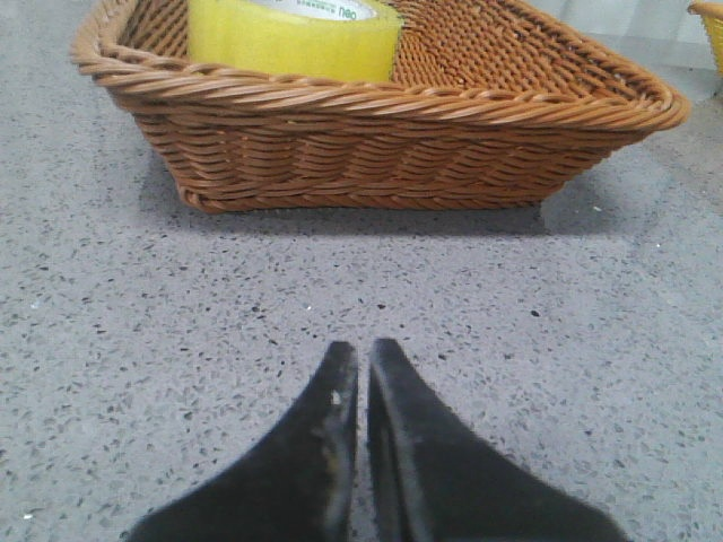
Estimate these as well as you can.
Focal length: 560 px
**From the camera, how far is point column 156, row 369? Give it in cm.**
The depth is 16.7 centimeters.

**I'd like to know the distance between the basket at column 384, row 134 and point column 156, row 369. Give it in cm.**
Somewhere around 11.2 centimeters.

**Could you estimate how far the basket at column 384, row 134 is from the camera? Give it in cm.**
The camera is 20.7 centimeters from the basket at column 384, row 134.

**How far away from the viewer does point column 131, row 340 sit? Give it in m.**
About 0.175 meters.

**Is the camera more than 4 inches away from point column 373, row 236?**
Yes

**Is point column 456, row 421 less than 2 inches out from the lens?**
No

